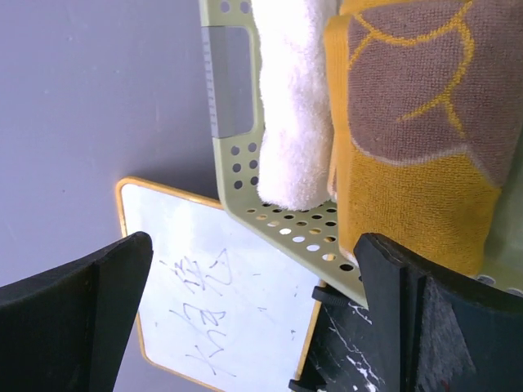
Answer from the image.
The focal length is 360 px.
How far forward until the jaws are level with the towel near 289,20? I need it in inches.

5

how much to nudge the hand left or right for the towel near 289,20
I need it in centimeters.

right: 2

